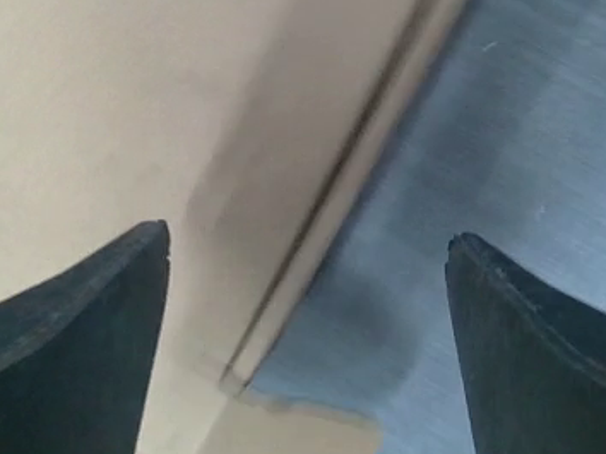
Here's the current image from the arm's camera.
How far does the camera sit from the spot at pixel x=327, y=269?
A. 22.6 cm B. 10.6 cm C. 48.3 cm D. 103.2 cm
A
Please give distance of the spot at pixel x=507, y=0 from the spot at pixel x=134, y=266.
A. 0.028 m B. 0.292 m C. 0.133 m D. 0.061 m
C
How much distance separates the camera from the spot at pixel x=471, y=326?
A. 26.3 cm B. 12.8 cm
B
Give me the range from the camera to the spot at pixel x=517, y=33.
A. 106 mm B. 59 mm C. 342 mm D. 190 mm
D
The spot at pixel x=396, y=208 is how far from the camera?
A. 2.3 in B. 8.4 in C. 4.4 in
B
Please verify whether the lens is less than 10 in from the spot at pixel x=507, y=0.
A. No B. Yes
B
